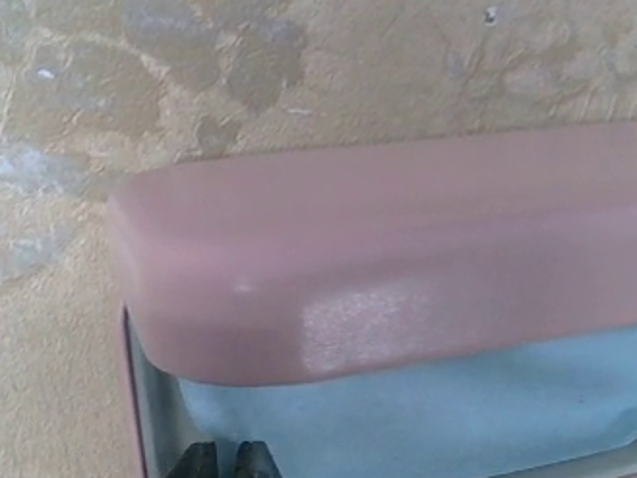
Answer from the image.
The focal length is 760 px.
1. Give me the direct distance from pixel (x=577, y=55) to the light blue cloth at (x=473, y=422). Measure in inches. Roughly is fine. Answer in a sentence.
The distance from pixel (x=577, y=55) to the light blue cloth at (x=473, y=422) is 3 in.
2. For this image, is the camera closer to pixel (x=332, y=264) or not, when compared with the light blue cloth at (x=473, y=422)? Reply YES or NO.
YES.
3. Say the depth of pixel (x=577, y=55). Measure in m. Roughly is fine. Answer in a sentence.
Relative to the camera, pixel (x=577, y=55) sits at a depth of 0.18 m.
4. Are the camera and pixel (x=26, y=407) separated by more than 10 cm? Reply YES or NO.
YES.
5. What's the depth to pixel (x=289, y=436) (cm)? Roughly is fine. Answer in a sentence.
The camera is separated from pixel (x=289, y=436) by 16 cm.
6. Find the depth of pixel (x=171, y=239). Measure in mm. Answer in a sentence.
From the viewpoint of this photo, pixel (x=171, y=239) is 82 mm away.
